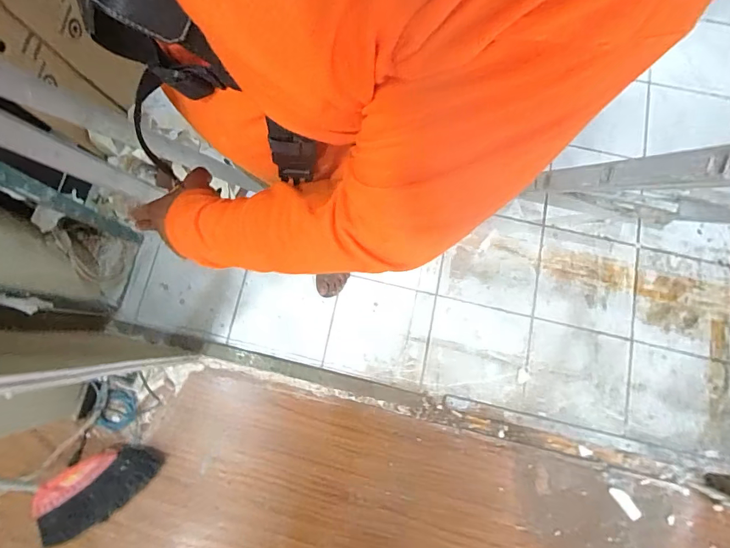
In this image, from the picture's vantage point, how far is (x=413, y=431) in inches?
50.44

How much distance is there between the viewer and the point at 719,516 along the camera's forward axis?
1.33 metres

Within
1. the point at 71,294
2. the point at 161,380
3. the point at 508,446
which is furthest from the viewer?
the point at 508,446

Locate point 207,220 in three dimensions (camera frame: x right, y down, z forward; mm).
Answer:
(-163, -55, 411)

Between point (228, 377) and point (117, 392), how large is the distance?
32.2 centimetres

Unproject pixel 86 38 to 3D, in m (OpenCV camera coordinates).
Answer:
(-0.754, -0.633, 1.004)

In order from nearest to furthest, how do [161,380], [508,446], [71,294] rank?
[71,294] < [161,380] < [508,446]

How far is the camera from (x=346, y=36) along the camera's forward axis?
17.4 centimetres

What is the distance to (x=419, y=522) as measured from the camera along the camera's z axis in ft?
4.08

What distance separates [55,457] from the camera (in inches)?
42.92

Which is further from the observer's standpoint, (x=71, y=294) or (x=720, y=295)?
(x=720, y=295)

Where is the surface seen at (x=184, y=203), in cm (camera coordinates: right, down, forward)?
(-19.8, -7.7, 43.5)

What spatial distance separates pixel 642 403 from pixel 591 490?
0.953ft

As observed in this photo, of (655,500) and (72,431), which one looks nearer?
(72,431)

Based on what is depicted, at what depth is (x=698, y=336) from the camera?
141.6 centimetres

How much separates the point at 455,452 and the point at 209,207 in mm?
1121

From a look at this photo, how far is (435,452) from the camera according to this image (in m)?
1.28

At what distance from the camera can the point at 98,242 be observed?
4.052ft

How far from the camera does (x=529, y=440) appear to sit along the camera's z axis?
1.33 metres

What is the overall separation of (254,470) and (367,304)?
566mm

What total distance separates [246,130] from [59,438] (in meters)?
1.24

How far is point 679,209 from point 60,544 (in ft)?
6.09

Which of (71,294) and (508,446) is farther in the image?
(508,446)
